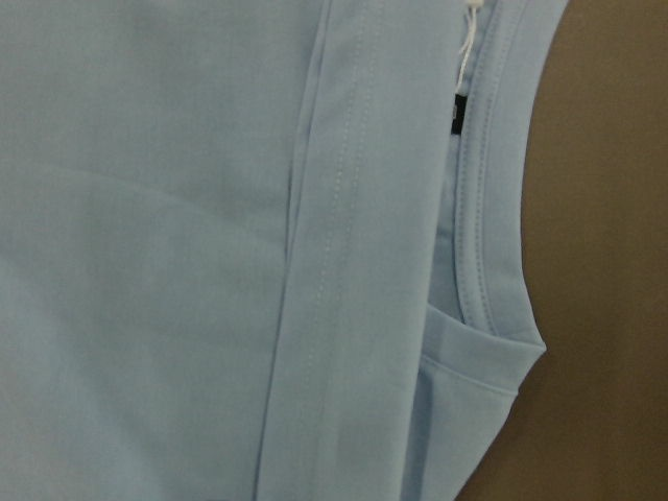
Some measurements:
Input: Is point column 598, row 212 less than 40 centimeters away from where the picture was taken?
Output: yes
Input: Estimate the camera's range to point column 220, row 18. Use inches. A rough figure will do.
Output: 7 inches
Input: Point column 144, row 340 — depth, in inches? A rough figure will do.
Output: 7 inches
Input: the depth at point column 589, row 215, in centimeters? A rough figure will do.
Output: 18 centimeters
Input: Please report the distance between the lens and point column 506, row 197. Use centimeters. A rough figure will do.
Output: 18 centimeters
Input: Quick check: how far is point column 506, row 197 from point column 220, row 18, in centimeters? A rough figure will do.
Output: 13 centimeters
